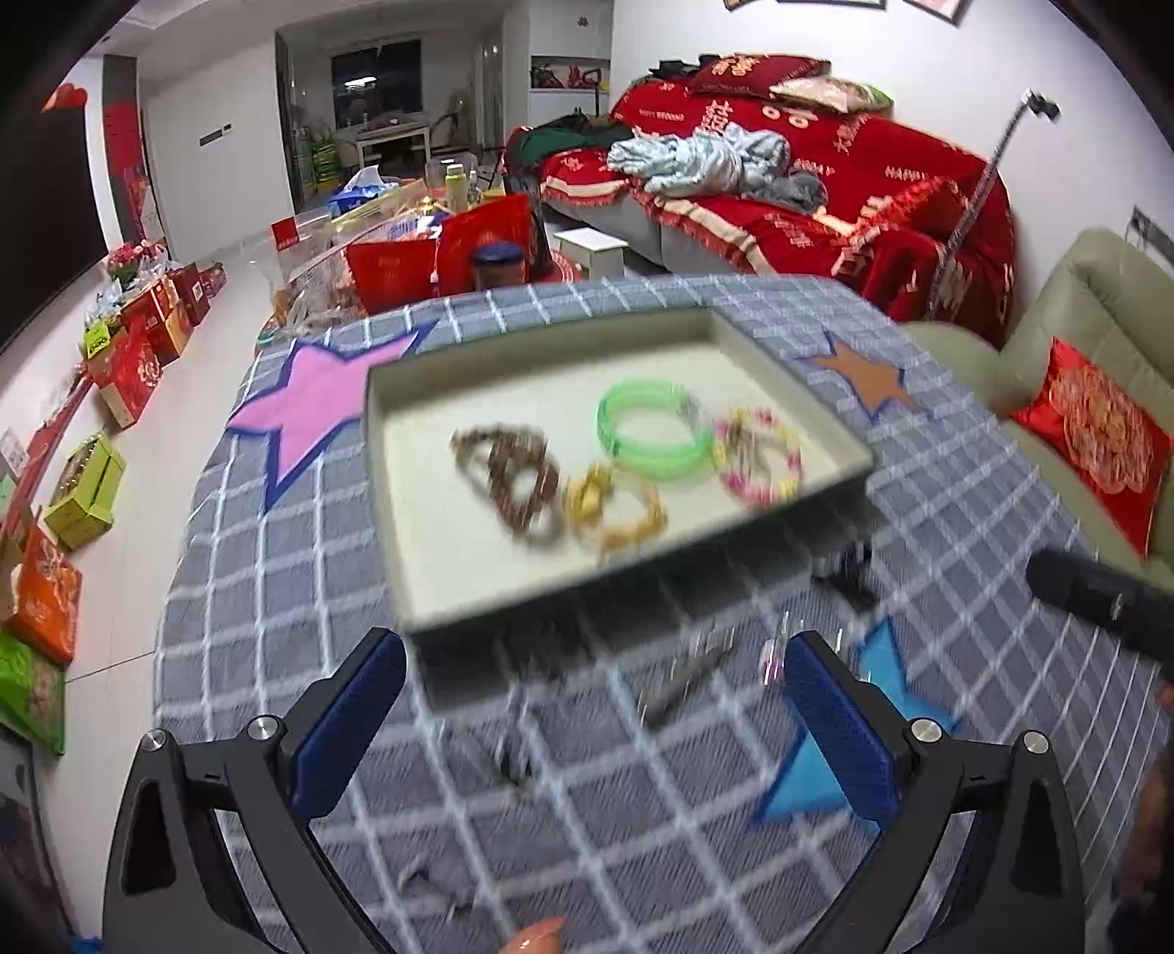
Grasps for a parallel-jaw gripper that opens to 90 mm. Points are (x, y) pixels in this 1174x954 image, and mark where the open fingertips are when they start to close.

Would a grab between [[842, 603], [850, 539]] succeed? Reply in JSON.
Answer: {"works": true}

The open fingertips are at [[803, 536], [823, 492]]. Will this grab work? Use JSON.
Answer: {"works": false, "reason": "misses"}

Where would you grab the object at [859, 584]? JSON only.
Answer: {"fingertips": [[849, 600], [859, 548]]}

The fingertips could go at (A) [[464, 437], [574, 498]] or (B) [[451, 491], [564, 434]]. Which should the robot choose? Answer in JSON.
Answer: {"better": "B", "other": "slips"}

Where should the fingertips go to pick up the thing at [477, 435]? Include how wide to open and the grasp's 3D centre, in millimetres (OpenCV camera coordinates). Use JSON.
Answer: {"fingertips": [[465, 487], [559, 444]], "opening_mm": 65, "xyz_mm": [-47, -22, 267]}

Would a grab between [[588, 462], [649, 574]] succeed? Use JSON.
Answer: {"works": false, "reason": "blocked"}

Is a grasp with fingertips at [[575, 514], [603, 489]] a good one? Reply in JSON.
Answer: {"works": false, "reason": "too_narrow"}

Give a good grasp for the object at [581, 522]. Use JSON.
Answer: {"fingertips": [[560, 556], [663, 476]]}

